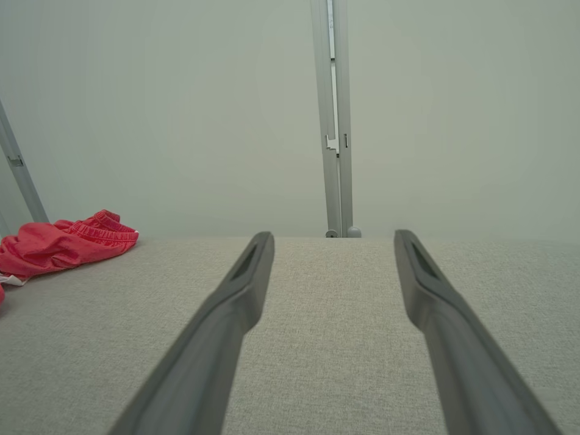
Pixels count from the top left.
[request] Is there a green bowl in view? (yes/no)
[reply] no
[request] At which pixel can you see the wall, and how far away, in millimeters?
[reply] (481, 119), 659 millimeters
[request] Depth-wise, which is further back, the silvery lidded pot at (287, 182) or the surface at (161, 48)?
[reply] silvery lidded pot not found
